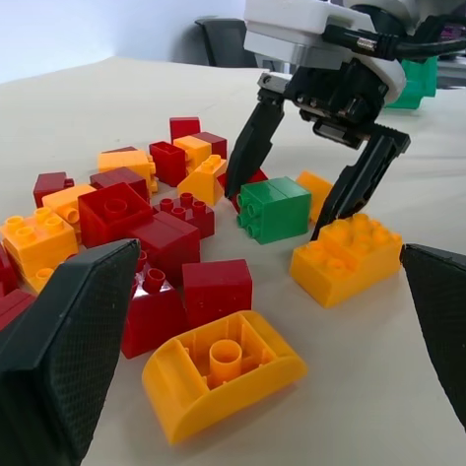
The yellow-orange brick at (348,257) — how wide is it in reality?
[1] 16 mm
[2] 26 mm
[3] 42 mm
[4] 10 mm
3
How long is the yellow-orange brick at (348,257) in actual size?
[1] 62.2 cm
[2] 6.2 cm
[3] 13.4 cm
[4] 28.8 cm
2
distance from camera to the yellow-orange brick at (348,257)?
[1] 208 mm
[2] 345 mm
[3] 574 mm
1
